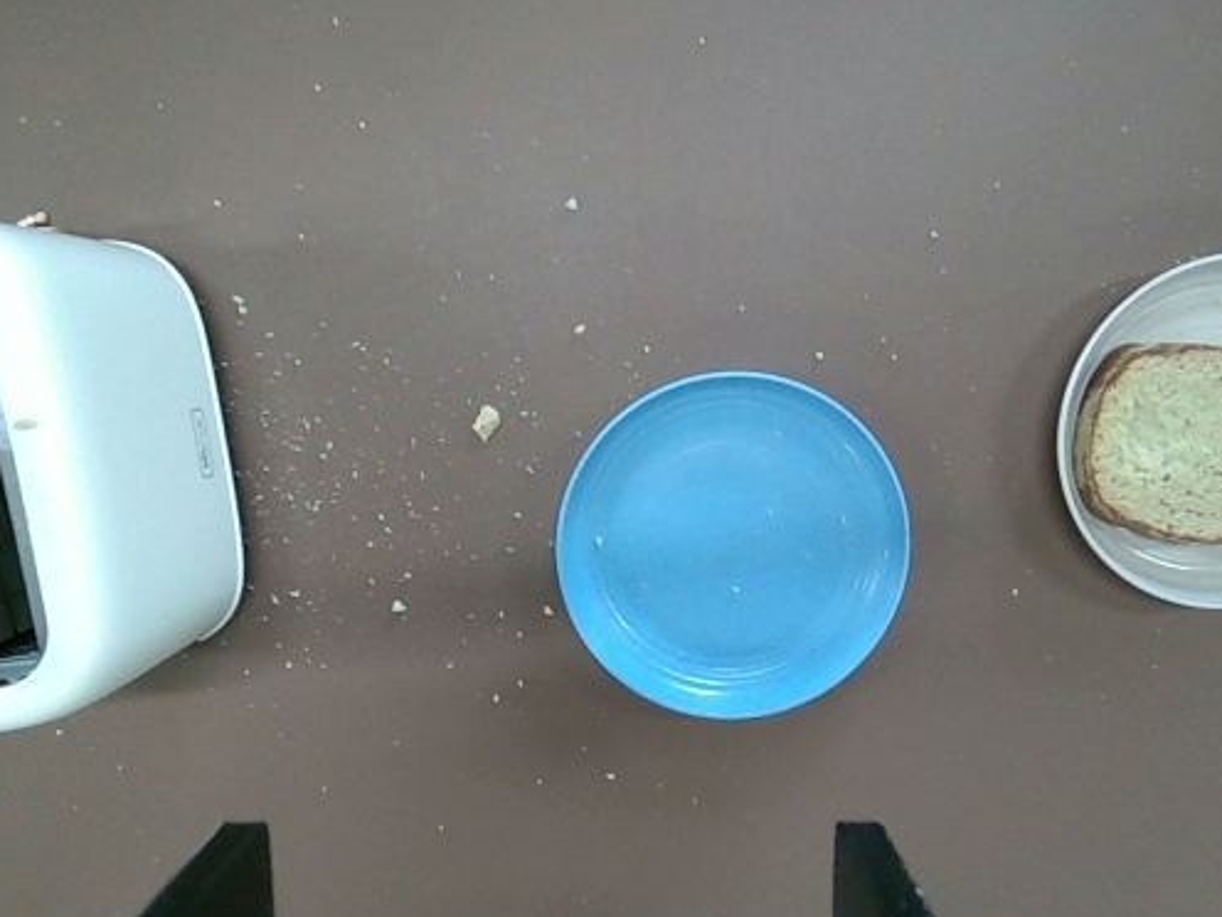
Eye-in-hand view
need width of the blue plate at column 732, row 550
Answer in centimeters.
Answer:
19.6
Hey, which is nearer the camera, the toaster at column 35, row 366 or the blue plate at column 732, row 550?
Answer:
toaster
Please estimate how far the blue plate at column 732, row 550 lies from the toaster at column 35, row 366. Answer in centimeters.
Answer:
35.7
